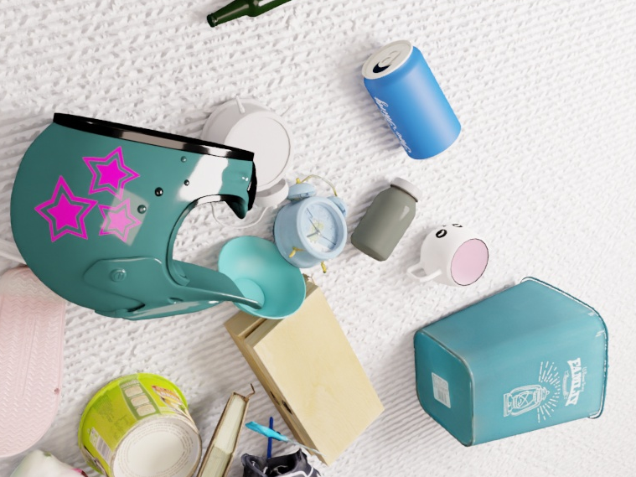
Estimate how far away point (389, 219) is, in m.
1.01
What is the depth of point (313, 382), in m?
1.00
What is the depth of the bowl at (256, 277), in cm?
96.8
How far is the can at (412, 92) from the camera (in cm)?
98.8
